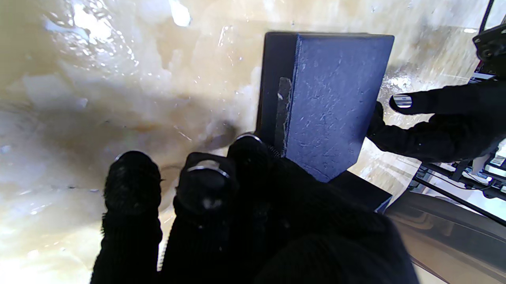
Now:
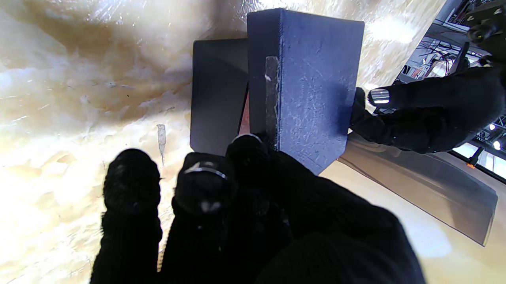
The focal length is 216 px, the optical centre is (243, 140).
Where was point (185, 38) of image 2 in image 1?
hidden
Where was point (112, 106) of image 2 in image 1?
hidden
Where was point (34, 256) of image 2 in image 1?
out of view
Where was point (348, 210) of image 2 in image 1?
on the gripper
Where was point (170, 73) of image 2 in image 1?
hidden
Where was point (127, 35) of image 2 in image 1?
hidden
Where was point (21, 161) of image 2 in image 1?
out of view
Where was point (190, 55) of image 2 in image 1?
hidden
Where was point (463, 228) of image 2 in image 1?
out of view
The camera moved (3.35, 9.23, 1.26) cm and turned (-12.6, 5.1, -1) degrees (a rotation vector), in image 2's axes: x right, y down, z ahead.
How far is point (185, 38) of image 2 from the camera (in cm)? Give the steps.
Same point in image 1: hidden, so can't triangulate
Estimated depth ≈ 18.5 cm
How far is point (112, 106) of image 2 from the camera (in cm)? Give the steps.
Same point in image 1: hidden, so can't triangulate
Estimated depth ≈ 17.9 cm
